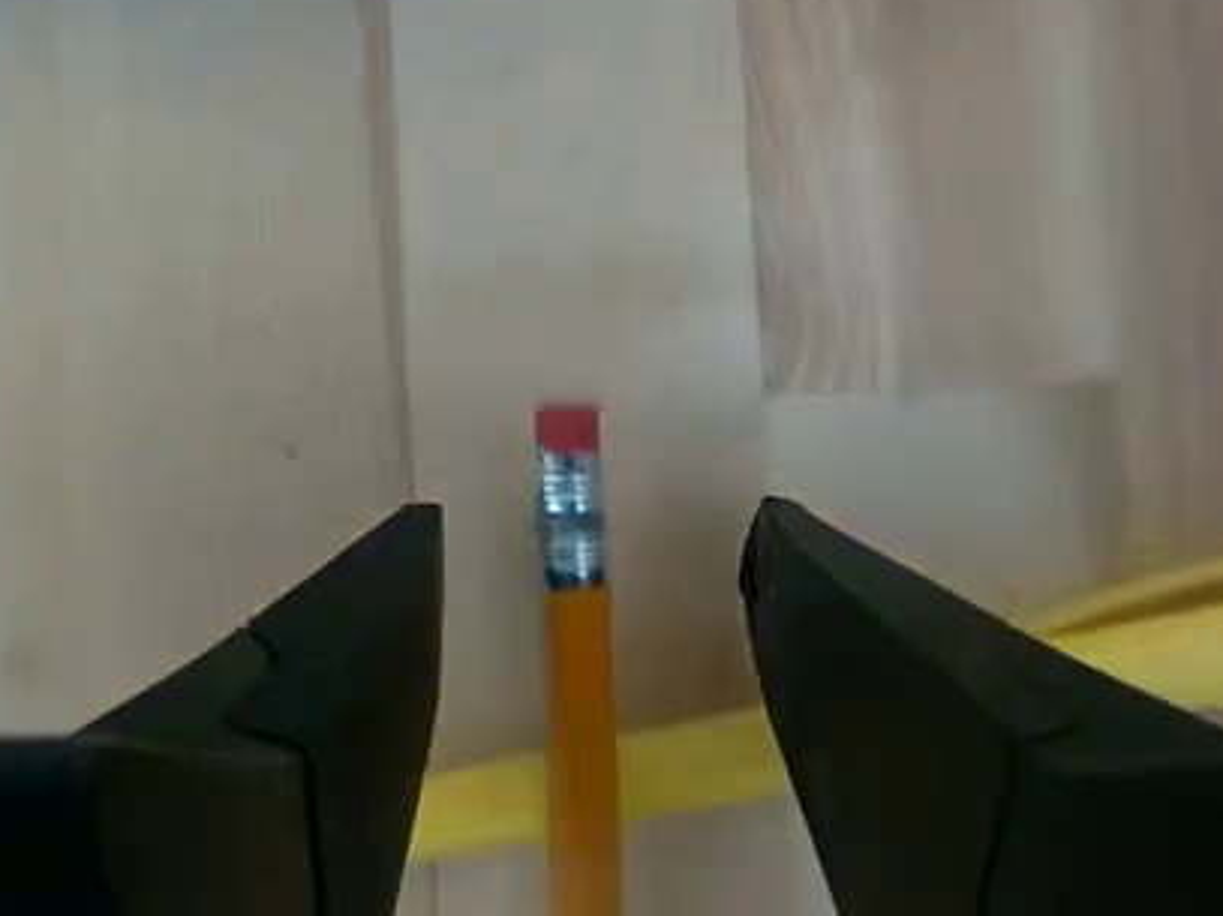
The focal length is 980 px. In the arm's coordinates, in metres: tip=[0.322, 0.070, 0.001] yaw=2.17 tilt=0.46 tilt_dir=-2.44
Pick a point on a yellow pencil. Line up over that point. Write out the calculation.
Yellow pencil: pixel (581, 722)
Where the gripper would land: (591, 541)
Error right in the picture ≈ -0.001 m
Error up in the picture ≈ -0.021 m
Picture right, in the arm's axes = (cos(yaw), sin(yaw)) = (cos(2.17), sin(2.17)) = (-0.564, 0.826)
Picture up, in the arm's axes = (-sin(yaw), cos(yaw)) = (-0.826, -0.564)
Move = error right × picture right + error up × picture up = -0.001 × (-0.564, 0.826) + (-0.021) × (-0.826, -0.564) = (0.018, 0.011) m
Target = tip + move = (0.322, 0.070) + (0.018, 0.011) = (0.340, 0.081) m
Length of the move = √(0.018² + 0.011²) = 0.021 m
Lined up already (within 0.02 m)? 0.021 ≥ 0.02, so no
